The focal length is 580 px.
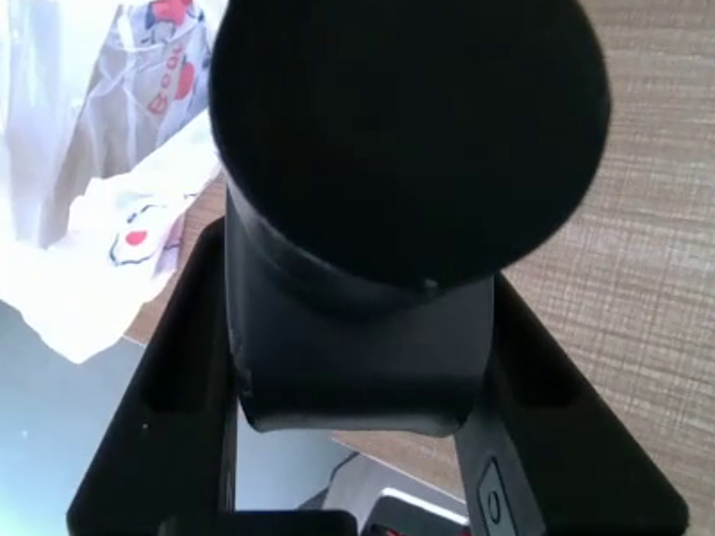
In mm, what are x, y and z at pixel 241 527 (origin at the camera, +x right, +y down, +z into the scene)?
(-12, 27, 60)

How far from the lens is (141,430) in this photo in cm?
7.6

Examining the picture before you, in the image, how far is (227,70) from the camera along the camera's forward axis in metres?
0.054

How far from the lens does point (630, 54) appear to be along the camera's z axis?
9.64 inches

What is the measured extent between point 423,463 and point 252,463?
1.025m

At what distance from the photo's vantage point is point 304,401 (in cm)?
8.4

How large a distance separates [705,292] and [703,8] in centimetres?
10.8

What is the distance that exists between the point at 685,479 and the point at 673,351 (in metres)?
0.045

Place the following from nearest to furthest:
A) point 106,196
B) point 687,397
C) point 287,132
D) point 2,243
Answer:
point 287,132 → point 687,397 → point 106,196 → point 2,243

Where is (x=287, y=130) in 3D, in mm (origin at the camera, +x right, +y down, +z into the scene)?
(-7, -13, 55)

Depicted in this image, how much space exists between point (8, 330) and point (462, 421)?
6.538 feet

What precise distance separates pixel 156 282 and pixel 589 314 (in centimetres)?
25.6

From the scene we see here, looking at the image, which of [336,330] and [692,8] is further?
[692,8]

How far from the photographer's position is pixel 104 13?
40.5cm

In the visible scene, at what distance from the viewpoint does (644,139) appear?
0.239 m

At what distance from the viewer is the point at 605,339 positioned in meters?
0.238

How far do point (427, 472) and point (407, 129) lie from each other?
241 millimetres

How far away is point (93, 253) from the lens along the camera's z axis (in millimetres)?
301

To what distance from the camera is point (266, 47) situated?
0.054 m

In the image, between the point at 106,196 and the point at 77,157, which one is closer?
the point at 106,196

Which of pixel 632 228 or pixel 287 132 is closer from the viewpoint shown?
pixel 287 132

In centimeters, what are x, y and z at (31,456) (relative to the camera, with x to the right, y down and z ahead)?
(-95.6, 55.7, 157.4)

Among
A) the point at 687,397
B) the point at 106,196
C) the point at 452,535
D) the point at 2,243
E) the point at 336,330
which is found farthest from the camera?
the point at 452,535
